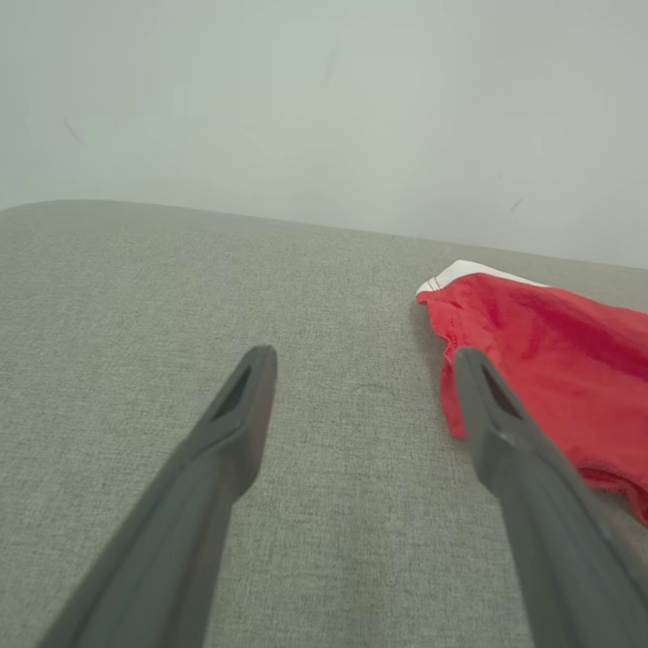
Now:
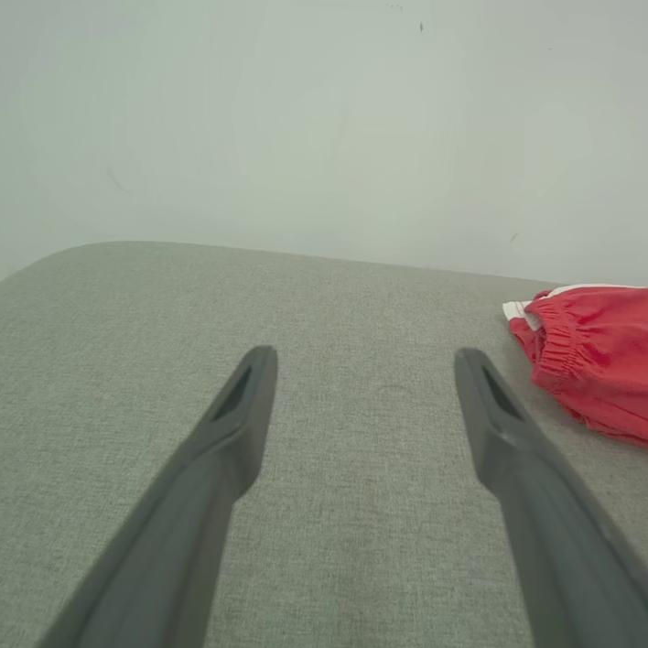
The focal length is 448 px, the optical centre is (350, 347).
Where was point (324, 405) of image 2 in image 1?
[286, 409]
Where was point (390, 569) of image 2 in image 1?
[357, 636]
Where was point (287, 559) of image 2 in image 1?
[225, 623]
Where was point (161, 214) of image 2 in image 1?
[122, 169]
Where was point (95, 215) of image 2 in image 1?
[47, 168]
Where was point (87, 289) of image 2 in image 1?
[16, 256]
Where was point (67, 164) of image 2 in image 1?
[12, 108]
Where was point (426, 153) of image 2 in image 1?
[421, 106]
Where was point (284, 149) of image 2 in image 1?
[260, 96]
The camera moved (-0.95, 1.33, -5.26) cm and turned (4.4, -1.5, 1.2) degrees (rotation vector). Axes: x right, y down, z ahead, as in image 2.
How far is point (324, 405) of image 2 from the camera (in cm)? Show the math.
In image 1: (286, 409)
Lens distortion: small
With the camera's turn undone = (286, 409) rotated by (-4.4, 1.5, -1.2) degrees = (299, 445)
Shift in y = 445 - 405 = 40 px
Pixels from centre = 445 - 347 = 98 px
Depth = (focal length * move down - pixels from centre * move ahead) / shift = (448 * 1.33 - 98 * (-5.26)) / 40 = (595.84 - (-515.48)) / 40 = 1111.32 / 40 = 27.8 cm
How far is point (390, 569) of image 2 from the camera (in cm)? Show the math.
In image 1: (357, 636)
Lens distortion: small
With the camera's turn undone = (357, 636) rotated by (-4.4, 1.5, -1.2) degrees = (376, 687)
Shift in y = 687 - 569 = 118 px
Pixels from centre = 687 - 347 = 340 px
Depth = (focal length * move down - pixels from centre * move ahead) / shift = (448 * 1.33 - 340 * (-5.26)) / 118 = (595.84 - (-1788.4)) / 118 = 2384.24 / 118 = 20.2 cm
